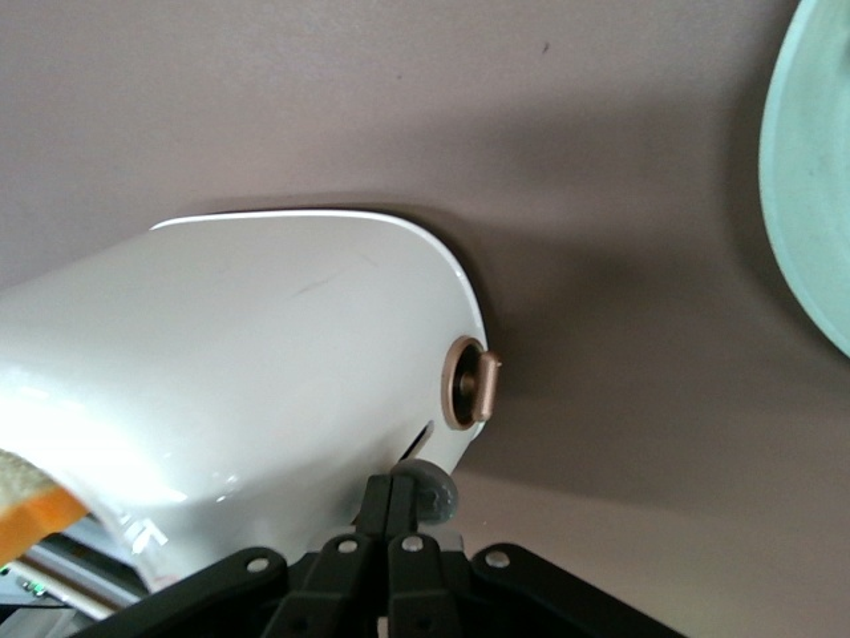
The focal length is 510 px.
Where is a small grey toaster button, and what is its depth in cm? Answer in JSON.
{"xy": [436, 488], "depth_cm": 15.4}
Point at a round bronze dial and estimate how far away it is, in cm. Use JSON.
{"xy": [470, 383], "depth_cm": 21.5}
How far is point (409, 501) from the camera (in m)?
0.136
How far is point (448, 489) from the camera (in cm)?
15.4
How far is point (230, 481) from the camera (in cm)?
12.8
